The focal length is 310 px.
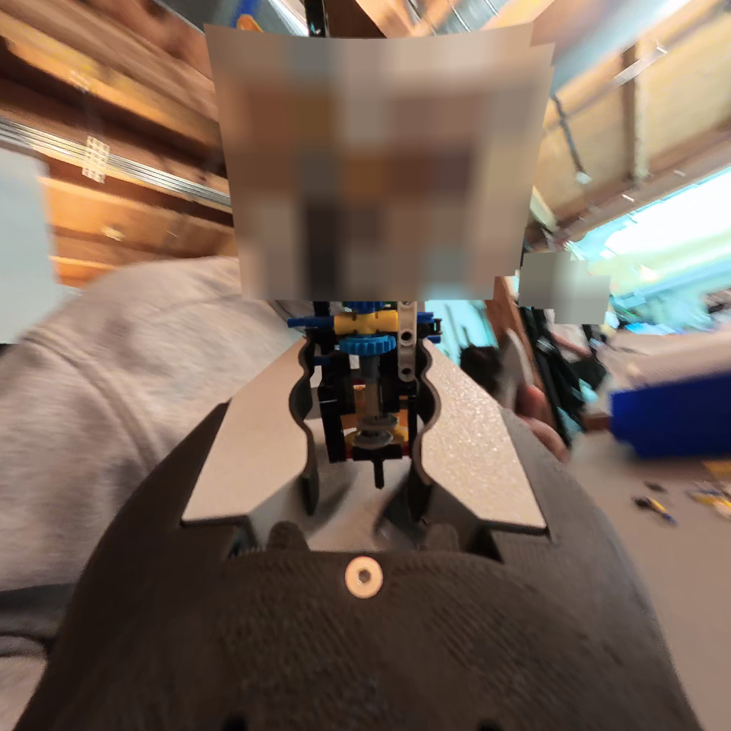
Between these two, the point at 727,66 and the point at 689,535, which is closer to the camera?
the point at 689,535

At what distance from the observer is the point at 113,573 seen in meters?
0.054

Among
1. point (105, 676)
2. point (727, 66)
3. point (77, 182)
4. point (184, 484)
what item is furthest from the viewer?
point (727, 66)

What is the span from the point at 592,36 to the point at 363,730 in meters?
2.890

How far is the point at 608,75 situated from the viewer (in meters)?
2.986

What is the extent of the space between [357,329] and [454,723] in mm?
105

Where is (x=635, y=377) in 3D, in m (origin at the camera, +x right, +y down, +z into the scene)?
(0.397, 0.018, 0.451)

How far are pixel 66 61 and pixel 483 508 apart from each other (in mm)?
2937

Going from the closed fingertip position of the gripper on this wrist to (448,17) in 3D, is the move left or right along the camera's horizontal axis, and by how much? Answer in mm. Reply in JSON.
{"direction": "right", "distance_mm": 444}

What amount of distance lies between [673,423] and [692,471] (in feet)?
0.215

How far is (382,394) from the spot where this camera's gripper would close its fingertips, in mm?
33

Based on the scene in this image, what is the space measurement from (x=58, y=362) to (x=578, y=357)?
213.5 cm

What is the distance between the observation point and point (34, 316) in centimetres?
195.0

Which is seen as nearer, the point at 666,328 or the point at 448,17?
the point at 448,17

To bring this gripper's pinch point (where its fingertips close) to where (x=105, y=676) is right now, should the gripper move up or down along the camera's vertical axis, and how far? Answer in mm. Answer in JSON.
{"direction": "down", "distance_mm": 55}

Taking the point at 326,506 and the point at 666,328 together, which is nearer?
the point at 326,506

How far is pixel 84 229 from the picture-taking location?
3397 mm

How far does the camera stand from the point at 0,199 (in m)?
1.894

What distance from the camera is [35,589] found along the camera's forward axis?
0.573ft

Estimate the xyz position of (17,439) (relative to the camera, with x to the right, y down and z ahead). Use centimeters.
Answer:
(-19.9, 4.2, 17.5)

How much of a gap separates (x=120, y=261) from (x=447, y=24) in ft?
13.359

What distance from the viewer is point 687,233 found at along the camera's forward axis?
4650 millimetres

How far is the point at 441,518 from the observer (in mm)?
71

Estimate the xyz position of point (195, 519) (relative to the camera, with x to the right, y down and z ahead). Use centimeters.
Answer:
(-3.4, 3.1, 6.2)

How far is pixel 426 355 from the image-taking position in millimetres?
116

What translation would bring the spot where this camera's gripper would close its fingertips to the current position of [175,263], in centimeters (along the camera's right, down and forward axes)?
(-19.5, -9.0, 16.2)

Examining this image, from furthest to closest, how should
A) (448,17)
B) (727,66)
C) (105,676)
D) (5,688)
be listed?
(727,66) → (448,17) → (5,688) → (105,676)
